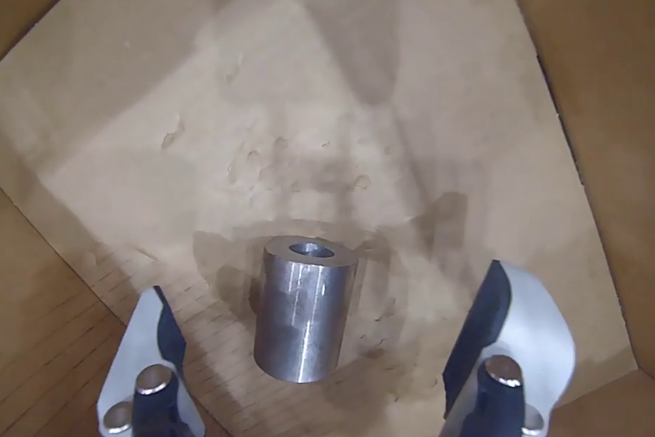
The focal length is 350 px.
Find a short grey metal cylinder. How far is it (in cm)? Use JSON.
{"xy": [307, 287], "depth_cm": 12.4}
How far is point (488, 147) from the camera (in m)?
0.146
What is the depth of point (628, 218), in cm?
12.9
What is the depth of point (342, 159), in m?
0.146
